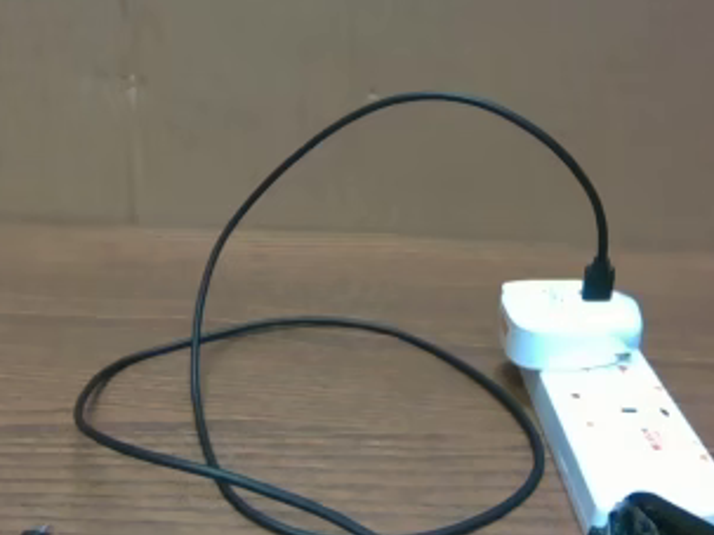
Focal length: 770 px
1. What's the distance from my viewpoint to the spot at (x=545, y=324)?
roughly 42.4 centimeters
2. What's the straight distance from the spot at (x=255, y=57) over to the spot at (x=677, y=104)?
roughly 31.0 centimeters
3. How far is the spot at (x=677, y=104) from me, looking through this camera?
roughly 59.0 centimeters
4. Which is closer to where the photo was taken from, the spot at (x=425, y=349) or the spot at (x=448, y=286)?
the spot at (x=425, y=349)
5. How far does the camera sit from the spot at (x=38, y=408)?
roughly 39.9 centimeters
6. What's the distance between the spot at (x=448, y=286) and the spot at (x=425, y=349)?
roughly 8.7 centimeters
7. From this vantage point, how far off is the spot at (x=255, y=57)?
roughly 57.5 centimeters
8. need distance the spot at (x=38, y=408) to the spot at (x=545, y=324)
roughly 27.6 centimeters
